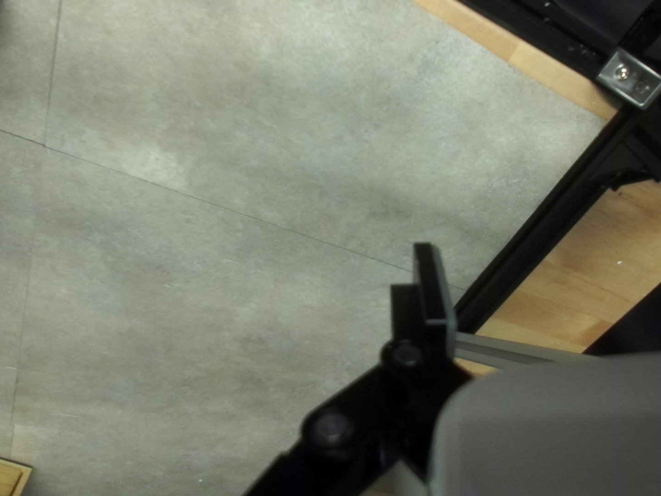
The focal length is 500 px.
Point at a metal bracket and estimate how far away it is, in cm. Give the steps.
Position in the image: (632, 80)
Endpoints: (606, 62), (656, 97)
Apparent size = sqrt((656 - 606)^2 + (97 - 62)^2) = 61 px
Physical size: about 3.5 cm
Depth = focal length * physical size / apparent size = 500 * 3.5 / 61 = 28.7 cm
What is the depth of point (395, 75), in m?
0.286
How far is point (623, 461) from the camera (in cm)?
6.7
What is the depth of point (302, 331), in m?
0.416
